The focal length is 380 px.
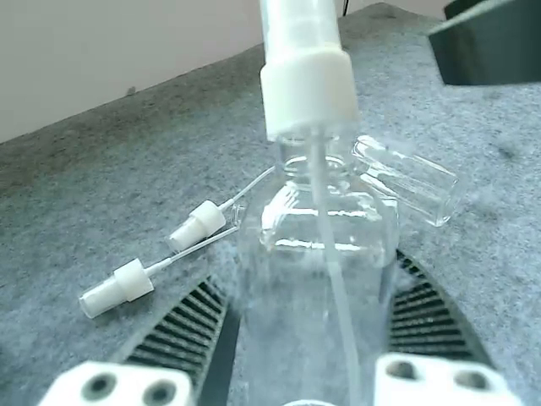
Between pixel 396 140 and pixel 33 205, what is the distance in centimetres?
32.5

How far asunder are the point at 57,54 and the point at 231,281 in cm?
40.5

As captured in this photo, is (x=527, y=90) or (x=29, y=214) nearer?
(x=29, y=214)

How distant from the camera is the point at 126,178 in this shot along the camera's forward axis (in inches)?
13.50

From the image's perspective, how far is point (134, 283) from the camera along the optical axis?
0.772 feet

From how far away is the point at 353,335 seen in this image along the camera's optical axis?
94 millimetres

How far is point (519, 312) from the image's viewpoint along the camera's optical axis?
22.1 centimetres

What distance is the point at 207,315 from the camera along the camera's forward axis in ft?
0.311

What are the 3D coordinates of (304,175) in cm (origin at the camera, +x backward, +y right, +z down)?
(-9.1, 0.8, -0.6)

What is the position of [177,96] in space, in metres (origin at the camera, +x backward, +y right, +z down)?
(-0.451, -0.109, -0.125)

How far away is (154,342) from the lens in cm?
8.5

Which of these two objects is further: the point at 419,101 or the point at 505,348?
the point at 419,101

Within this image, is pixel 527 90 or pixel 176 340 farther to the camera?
pixel 527 90

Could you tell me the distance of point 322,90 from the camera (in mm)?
84

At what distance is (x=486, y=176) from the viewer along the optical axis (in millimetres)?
313

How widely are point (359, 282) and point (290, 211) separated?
0.079ft

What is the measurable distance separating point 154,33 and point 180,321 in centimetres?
44.4

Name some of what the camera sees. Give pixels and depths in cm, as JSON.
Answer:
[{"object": "bottle", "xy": [322, 236], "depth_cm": 9.0}]
